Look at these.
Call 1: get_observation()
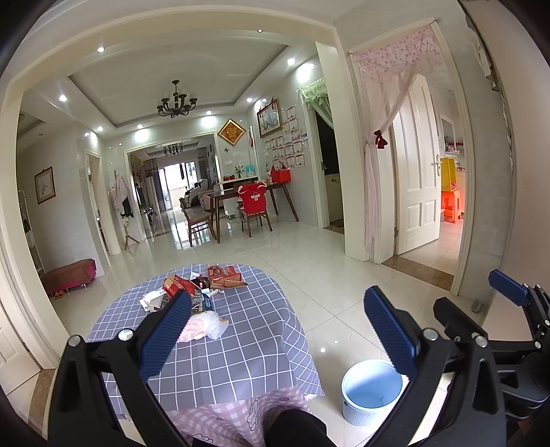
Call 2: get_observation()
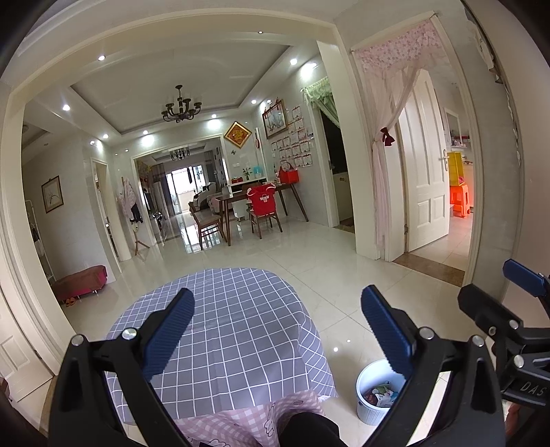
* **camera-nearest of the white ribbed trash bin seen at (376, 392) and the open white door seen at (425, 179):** white ribbed trash bin
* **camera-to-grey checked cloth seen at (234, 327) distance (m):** 0.43
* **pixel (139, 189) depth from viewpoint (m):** 3.75
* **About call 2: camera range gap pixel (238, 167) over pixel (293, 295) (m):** 4.15
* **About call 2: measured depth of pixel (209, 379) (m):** 0.29
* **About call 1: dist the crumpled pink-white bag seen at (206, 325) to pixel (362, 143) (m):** 1.79
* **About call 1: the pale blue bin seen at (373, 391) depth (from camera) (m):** 0.65
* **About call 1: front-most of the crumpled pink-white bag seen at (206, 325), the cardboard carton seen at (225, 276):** crumpled pink-white bag
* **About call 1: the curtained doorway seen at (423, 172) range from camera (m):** 1.76
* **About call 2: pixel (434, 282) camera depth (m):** 1.31
